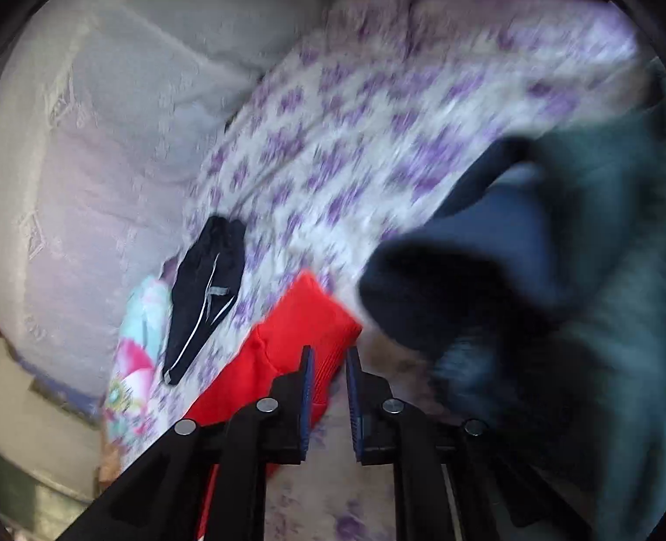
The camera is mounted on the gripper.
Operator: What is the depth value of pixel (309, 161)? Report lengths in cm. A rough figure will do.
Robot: ~33 cm
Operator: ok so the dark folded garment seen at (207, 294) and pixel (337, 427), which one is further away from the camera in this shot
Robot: The dark folded garment seen at (207, 294)
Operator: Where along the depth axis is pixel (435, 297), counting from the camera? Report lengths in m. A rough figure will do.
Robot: ~0.07 m
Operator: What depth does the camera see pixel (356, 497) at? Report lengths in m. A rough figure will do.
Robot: ~0.09 m
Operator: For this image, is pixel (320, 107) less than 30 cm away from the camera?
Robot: No
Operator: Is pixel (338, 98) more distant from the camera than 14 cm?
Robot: Yes
